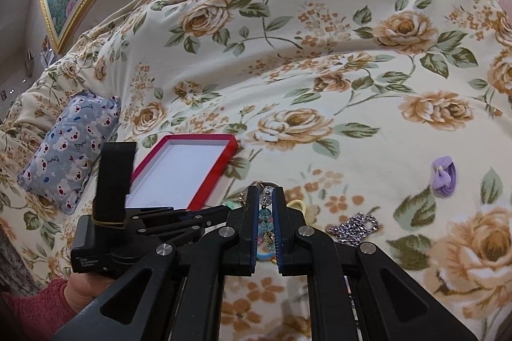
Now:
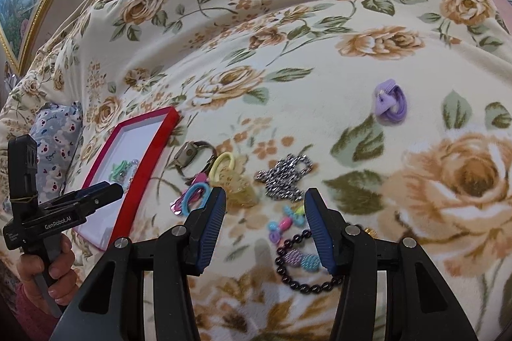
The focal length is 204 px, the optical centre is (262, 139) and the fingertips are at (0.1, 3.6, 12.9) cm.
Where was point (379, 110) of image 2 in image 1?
[436, 184]
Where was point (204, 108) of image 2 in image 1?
[269, 146]
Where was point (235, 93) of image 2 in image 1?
[304, 139]
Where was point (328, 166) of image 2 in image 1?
[391, 228]
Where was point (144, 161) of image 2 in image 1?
[203, 187]
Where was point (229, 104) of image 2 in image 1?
[298, 149]
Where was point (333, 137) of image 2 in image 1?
[396, 202]
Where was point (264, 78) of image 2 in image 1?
[333, 129]
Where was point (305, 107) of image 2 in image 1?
[373, 169]
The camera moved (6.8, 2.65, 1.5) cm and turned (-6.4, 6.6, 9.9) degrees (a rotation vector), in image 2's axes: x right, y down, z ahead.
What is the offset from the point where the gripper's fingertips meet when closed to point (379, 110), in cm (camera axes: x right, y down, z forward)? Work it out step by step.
Match in image 1: (436, 184)
Lens distortion: too large to triangulate
Depth by eye ≈ 17.2 cm
Right of the camera ≈ 11.3 cm
Down from the camera ≈ -2.8 cm
Offset = (right, down, depth) - fingertips = (11.3, -2.8, 17.2) - (0.1, 3.6, 12.9) = (11.2, -6.4, 4.3) cm
Between the fingers? no
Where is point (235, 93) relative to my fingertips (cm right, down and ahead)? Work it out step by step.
Match in image 1: (304, 139)
Lens distortion: small
Corrected for the turn = (304, 139) rotated by (6.4, -6.6, -9.9) degrees = (278, 111)
Shift in x = 278 - 235 = 43 px
Pixels from centre = 278 - 262 = 16 px
Depth = (focal length × move right - pixels from centre × move ahead) / shift = (204 × 6.8 - 16 × 1.5) / 43 = (1387.2 - 24) / 43 = 1363.2 / 43 = 31.7 cm
Right of the camera ≈ -4.4 cm
Down from the camera ≈ -7.3 cm
Offset = (right, down, depth) - fingertips = (-4.4, -7.3, 31.7) - (0.1, 3.6, 12.9) = (-4.5, -10.9, 18.8) cm
Between the fingers? no
